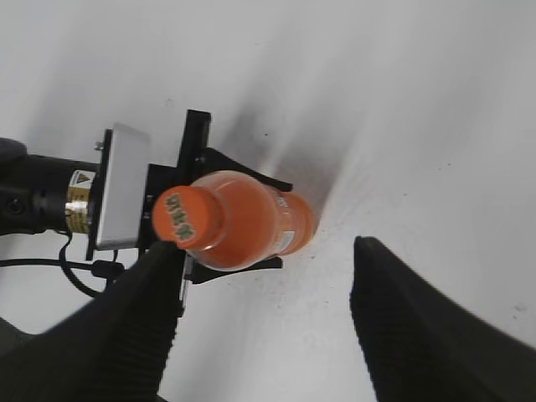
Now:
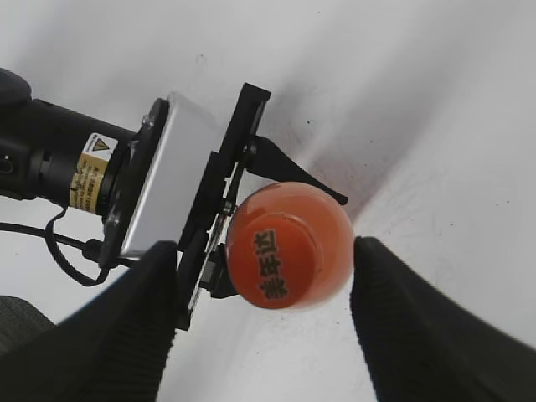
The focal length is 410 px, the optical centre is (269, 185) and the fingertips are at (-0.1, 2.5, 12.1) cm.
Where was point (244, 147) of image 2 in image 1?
[195, 159]
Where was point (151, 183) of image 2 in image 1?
[107, 194]
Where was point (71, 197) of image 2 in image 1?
[67, 222]
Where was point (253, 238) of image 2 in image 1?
[165, 202]
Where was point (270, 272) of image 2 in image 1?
[180, 222]
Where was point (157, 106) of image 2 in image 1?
[105, 135]
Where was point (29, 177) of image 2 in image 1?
[34, 213]
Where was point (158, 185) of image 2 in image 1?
[113, 195]
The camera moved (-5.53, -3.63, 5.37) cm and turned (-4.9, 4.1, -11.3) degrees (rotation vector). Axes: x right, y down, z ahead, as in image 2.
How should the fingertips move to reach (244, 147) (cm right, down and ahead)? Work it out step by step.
Match in image 1: (195, 159)
Lens distortion: small
Corrected for the turn = (195, 159) rotated by (4.9, -4.1, 11.3) degrees = (174, 106)
Disparity in x = 174 − 244 = -70 px
Pixels from centre = 174 − 269 = -95 px
Depth = (focal length × move right − pixels from centre × move ahead) / disparity = (410 × (-5.53) − (-95) × 5.37) / (-70) = (-2267.3 − (-510.15)) / (-70) = -1757.15 / (-70) = 25.1 cm
Right of the camera = (x − centre x) × depth / focal length = (244 − 269) × 25.1 / 410 = -1.5 cm
Down from the camera = (y − centre y) × depth / focal length = (147 − 185) × 25.1 / 410 = -2.3 cm
Offset = (right, down, depth) − fingertips = (-1.5, -2.3, 25.1) − (-0.1, 2.5, 12.1) = (-1.4, -4.8, 13.0) cm
Would closing now pinch that exact spot? no
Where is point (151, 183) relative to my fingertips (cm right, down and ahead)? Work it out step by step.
Match in image 1: (107, 194)
Lens distortion: small
Corrected for the turn = (107, 194) rotated by (4.9, -4.1, 11.3) degrees = (76, 123)
Disparity in x = 76 − 151 = -75 px
Pixels from centre = 76 − 269 = -193 px
Depth = (focal length × move right − pixels from centre × move ahead) / disparity = (410 × (-5.53) − (-193) × 5.37) / (-75) = (-2267.3 − (-1036.41)) / (-75) = -1230.89 / (-75) = 16.4 cm
Right of the camera = (x − centre x) × depth / focal length = (151 − 269) × 16.4 / 410 = -4.7 cm
Down from the camera = (y − centre y) × depth / focal length = (183 − 185) × 16.4 / 410 = -0.1 cm
Offset = (right, down, depth) − fingertips = (-4.7, -0.1, 16.4) − (-0.1, 2.5, 12.1) = (-4.6, -2.6, 4.3) cm
Would closing now pinch that exact spot? no
